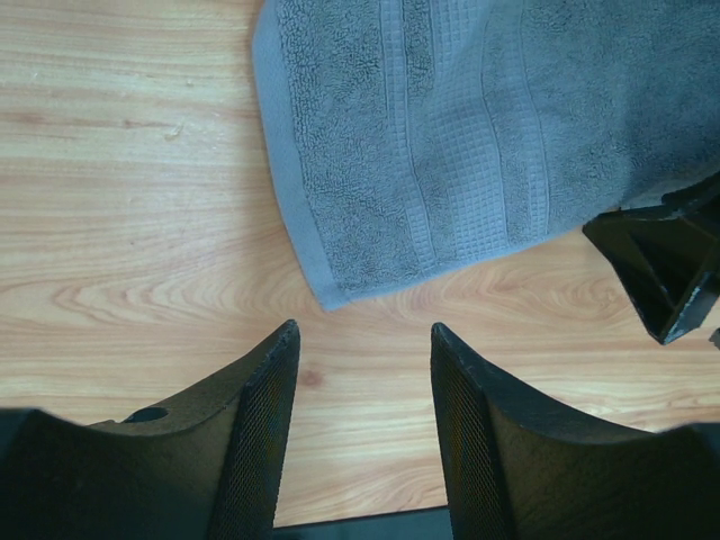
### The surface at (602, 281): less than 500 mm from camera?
yep

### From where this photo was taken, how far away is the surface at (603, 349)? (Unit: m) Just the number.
0.296

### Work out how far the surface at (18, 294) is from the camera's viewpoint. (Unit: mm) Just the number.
204

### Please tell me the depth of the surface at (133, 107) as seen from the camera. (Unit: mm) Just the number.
187

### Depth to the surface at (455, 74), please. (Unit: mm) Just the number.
211

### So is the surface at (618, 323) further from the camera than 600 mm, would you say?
nope

